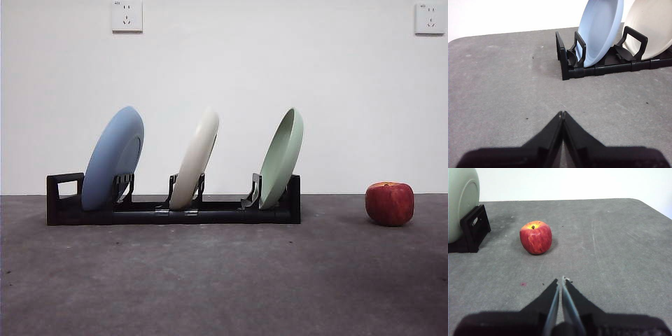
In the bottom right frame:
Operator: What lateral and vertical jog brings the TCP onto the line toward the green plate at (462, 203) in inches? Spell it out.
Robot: left: eight inches, up: two inches
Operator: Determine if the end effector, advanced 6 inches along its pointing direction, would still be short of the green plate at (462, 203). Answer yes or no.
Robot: yes
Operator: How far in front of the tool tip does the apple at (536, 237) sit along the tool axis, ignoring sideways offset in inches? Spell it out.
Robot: eight inches
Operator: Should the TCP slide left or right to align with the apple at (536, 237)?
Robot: left
